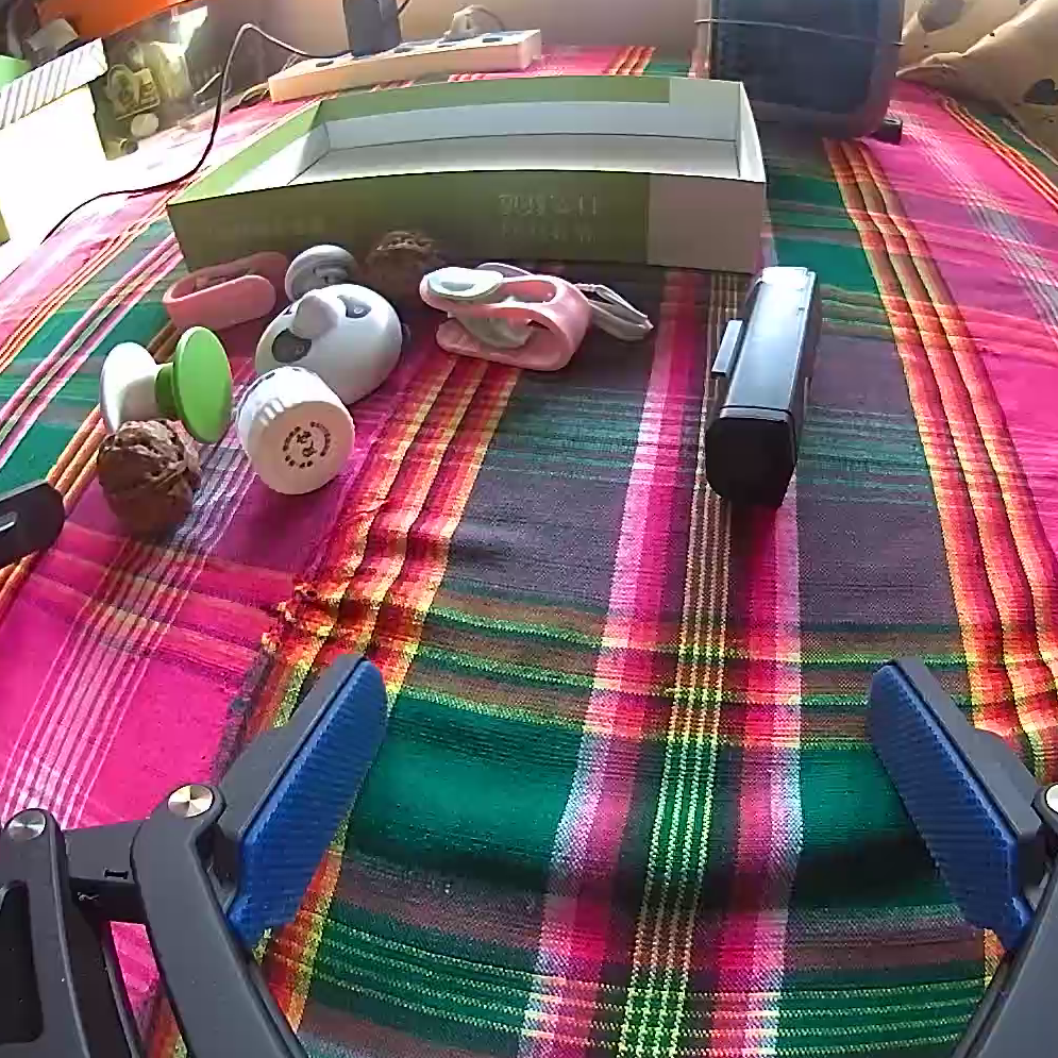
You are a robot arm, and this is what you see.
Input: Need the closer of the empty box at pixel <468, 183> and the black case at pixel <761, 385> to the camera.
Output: That would be the black case.
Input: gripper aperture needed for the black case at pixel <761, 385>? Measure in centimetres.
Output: Roughly 1.9 cm.
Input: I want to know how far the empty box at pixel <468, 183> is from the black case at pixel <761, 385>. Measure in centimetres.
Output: I'd say 12.8 cm.
